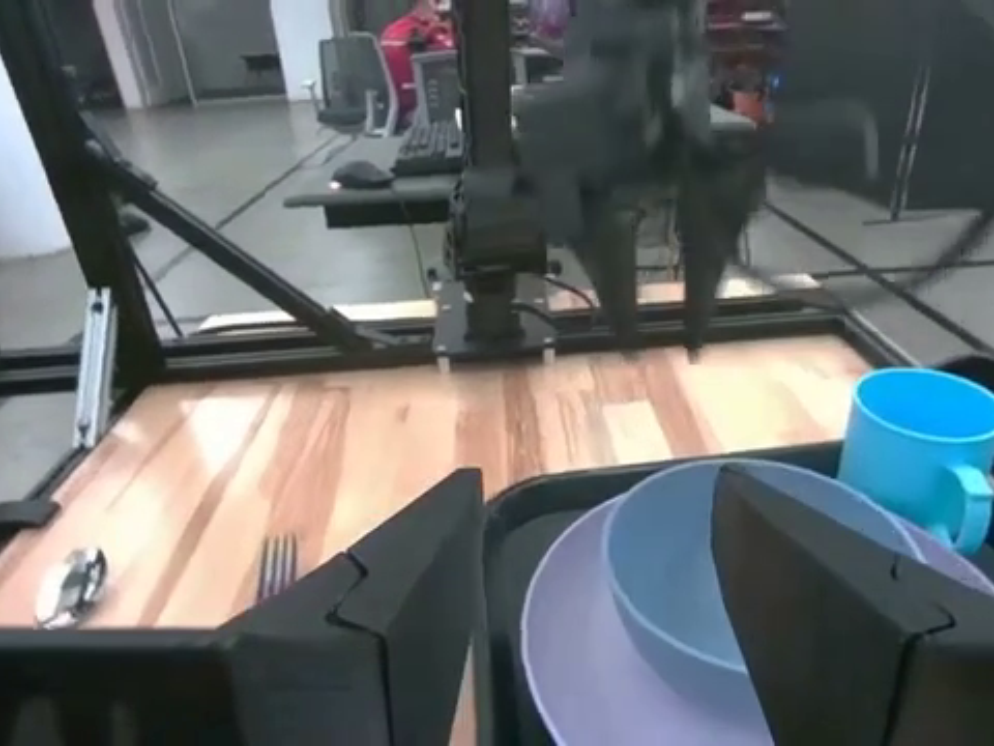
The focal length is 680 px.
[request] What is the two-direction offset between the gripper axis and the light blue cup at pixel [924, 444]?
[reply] 21.4 cm right, 11.5 cm down.
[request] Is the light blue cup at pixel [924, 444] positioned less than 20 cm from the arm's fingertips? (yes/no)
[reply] No.
